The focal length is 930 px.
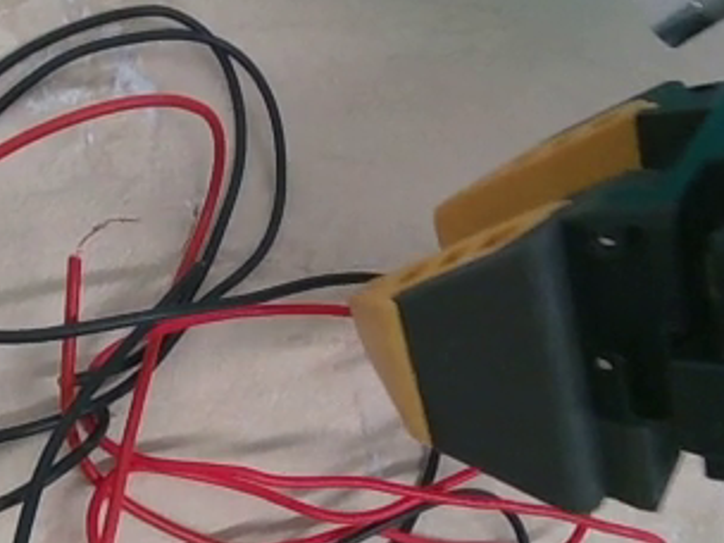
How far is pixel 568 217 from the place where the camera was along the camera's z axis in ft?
0.563

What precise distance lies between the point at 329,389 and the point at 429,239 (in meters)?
0.068

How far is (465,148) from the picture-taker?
33.8cm

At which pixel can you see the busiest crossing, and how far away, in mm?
(91,420), 228 mm

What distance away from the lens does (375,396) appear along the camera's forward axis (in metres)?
0.284

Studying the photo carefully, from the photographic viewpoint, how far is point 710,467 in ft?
0.579

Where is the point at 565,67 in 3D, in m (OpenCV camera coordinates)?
(0.079, -0.081, 0.384)

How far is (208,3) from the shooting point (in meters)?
0.291

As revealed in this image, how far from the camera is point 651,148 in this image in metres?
0.224

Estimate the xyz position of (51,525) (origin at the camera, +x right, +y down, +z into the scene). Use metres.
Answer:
(-0.076, 0.062, 0.218)

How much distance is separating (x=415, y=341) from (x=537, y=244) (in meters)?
0.036

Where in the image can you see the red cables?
(158, 527)

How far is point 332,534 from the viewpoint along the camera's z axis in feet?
0.848

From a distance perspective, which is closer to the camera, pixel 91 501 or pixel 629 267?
pixel 629 267

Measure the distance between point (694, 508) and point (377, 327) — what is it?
0.668ft

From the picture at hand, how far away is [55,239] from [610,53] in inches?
10.24

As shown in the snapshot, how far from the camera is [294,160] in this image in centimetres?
29.3

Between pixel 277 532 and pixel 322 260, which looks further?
pixel 322 260

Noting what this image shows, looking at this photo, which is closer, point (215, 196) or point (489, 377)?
point (489, 377)
